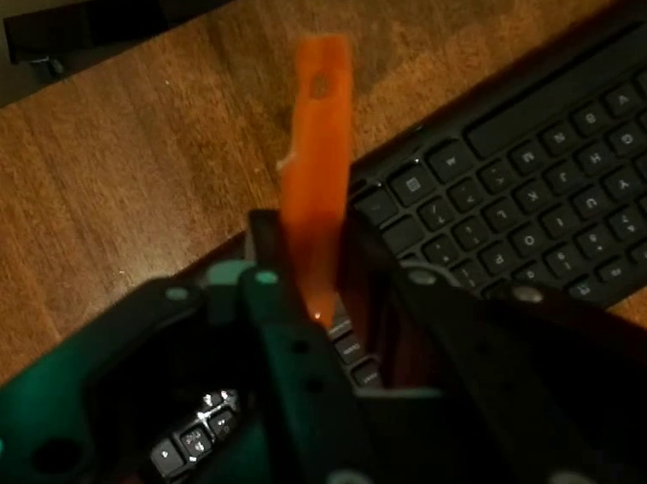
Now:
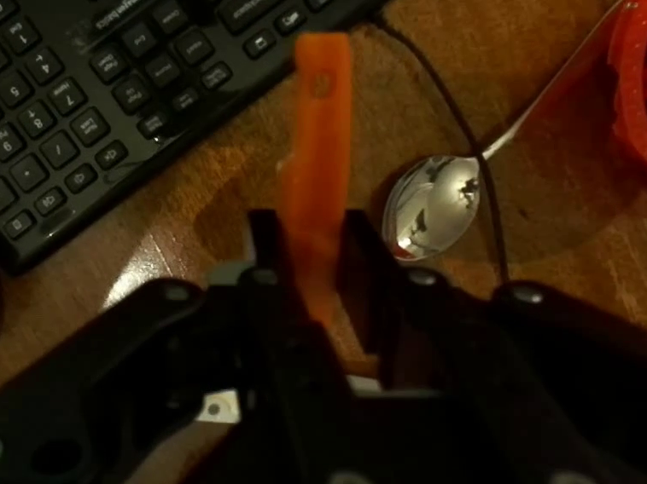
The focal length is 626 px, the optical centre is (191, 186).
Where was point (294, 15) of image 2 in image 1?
hidden
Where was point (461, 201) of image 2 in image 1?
out of view
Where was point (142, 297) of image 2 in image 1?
on the gripper
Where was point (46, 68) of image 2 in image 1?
hidden
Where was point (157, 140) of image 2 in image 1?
hidden
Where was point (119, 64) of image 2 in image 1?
hidden
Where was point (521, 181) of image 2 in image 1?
out of view
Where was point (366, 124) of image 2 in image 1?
hidden
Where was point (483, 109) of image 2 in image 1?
hidden
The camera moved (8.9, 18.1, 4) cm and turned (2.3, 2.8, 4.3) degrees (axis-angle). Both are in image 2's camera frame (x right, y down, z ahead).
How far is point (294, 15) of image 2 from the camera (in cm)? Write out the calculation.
Same point in image 1: hidden, so can't triangulate
Depth by eye ≈ 30.6 cm
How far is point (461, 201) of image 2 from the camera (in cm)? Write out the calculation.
Same point in image 1: out of view, so can't triangulate
Depth by eye ≈ 31.6 cm
